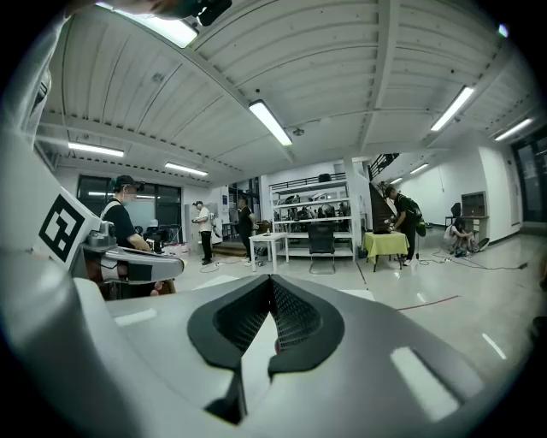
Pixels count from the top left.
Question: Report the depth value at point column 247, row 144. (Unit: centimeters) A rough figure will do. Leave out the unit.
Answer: 292

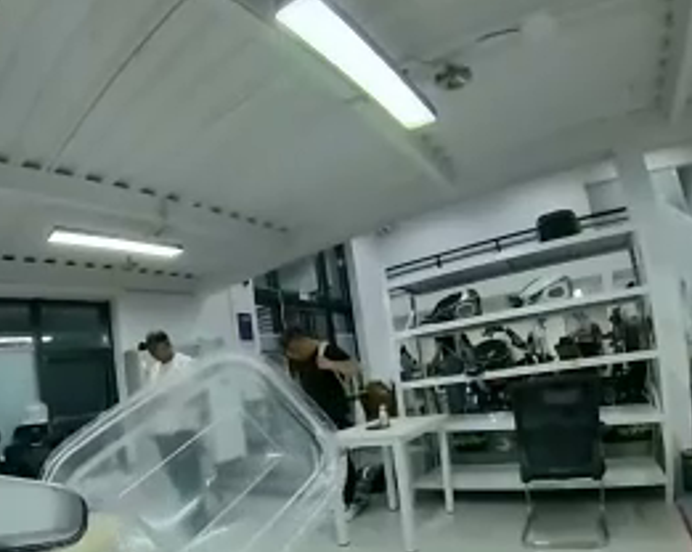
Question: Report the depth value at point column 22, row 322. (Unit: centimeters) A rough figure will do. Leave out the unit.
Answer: 415

